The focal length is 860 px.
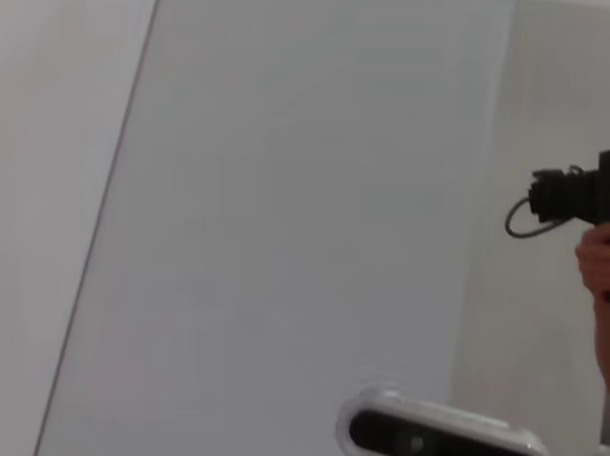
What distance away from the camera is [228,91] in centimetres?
96.3

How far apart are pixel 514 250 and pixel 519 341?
20.0cm

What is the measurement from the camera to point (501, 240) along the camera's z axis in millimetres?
1907

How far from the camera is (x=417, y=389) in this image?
0.874m

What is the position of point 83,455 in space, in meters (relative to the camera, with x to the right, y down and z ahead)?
(-0.219, 0.226, 0.888)

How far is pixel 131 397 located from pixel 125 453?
55mm

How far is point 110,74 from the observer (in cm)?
92.0

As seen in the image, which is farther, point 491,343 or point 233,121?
point 491,343

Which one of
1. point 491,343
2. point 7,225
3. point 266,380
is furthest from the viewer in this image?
point 491,343

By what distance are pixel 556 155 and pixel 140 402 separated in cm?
133.0

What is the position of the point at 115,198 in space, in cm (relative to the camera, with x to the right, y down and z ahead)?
(-20.2, -3.2, 94.4)

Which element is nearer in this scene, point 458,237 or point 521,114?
point 458,237

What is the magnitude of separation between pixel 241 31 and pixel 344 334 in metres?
0.361

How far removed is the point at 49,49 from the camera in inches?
31.12

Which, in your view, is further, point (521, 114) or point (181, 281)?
point (521, 114)

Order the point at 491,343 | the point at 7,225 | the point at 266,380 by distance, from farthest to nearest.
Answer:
the point at 491,343
the point at 266,380
the point at 7,225

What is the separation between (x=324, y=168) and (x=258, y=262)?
0.408 feet

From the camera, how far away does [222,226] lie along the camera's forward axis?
0.929 meters

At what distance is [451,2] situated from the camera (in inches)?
38.12

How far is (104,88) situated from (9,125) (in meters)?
0.176

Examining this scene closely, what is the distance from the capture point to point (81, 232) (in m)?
0.918

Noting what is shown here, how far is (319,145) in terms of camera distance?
0.941 m

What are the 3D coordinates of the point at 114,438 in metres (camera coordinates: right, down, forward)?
(-0.189, 0.210, 0.890)
